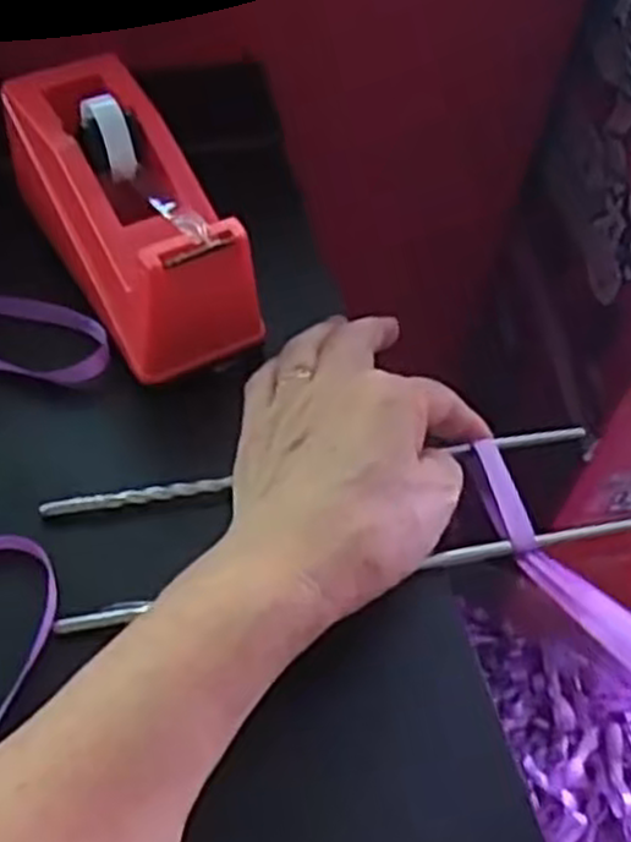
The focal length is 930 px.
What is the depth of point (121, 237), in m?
0.377
